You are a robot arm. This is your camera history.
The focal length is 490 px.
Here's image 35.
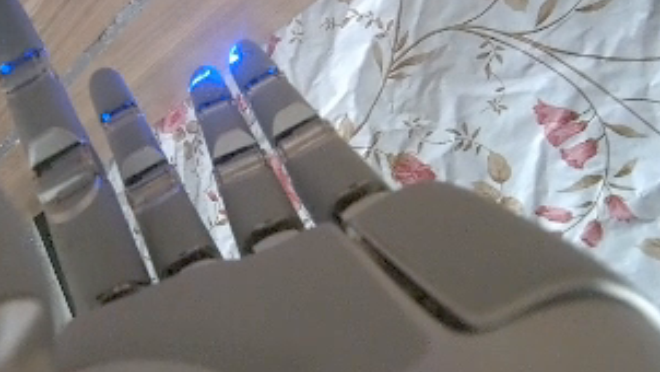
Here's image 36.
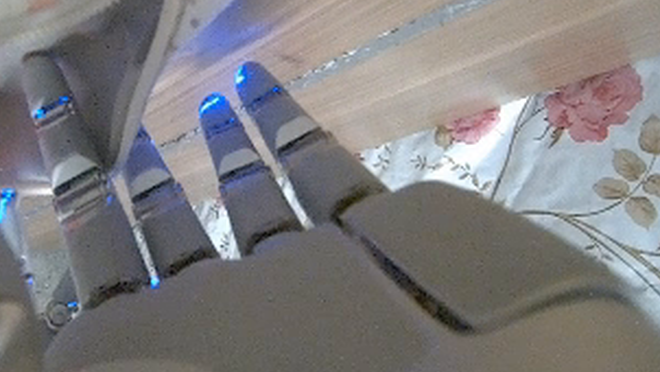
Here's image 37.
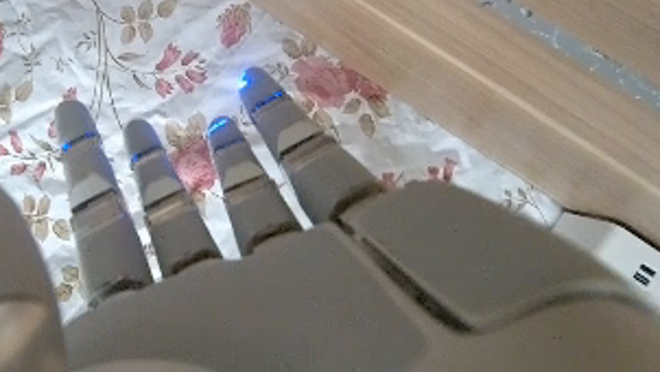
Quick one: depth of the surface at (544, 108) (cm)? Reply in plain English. The estimated depth of the surface at (544, 108) from the camera is 36 cm.
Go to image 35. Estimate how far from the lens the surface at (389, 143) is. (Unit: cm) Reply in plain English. The range from the camera to the surface at (389, 143) is 53 cm.
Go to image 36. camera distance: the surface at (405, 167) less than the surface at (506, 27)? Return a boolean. false
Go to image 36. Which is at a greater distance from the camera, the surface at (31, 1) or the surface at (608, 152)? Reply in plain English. Checking the surface at (31, 1) against the surface at (608, 152), the farther from the camera turns out to be the surface at (608, 152).
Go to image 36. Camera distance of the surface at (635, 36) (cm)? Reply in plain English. Measured from the camera, the surface at (635, 36) is 36 cm away.
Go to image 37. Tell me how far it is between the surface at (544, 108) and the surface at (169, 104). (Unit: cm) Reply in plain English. The segment joining the surface at (544, 108) and the surface at (169, 104) has a length of 32 cm.
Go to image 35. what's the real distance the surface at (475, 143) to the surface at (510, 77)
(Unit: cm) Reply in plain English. The direct distance between the surface at (475, 143) and the surface at (510, 77) works out to 6 cm.
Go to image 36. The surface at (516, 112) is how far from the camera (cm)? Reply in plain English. The surface at (516, 112) sits 48 cm from the camera.
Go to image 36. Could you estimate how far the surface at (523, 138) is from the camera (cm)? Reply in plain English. In camera coordinates, the surface at (523, 138) has a depth of 47 cm.
